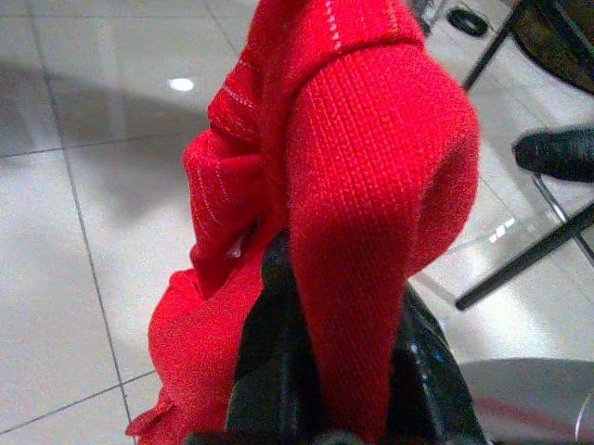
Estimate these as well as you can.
**Going by depth from the camera, is the point at (222, 94) the nearer one relative to the point at (465, 213)? Answer in JSON.**
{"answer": false}

**Any idea how far the point at (49, 259) is from the point at (222, 94) (m)? Answer in JSON.**
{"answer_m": 0.753}

**Give me the direct distance from the point at (533, 140) to the point at (57, 420). Use m. Answer in JSON.**
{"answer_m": 0.706}

**How far does the point at (465, 213) sit from the point at (135, 156) (m)? Answer in JSON.**
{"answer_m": 0.910}

**What's the camera's distance to the point at (143, 245) (m)? Answer in JSON.**
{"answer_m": 0.764}

**How far off is the point at (49, 259) from whoever took this picture (m)? Answer in JSON.**
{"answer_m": 0.695}

**Need depth of the point at (57, 420) from the camera. Use m. Answer in JSON.**
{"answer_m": 0.567}

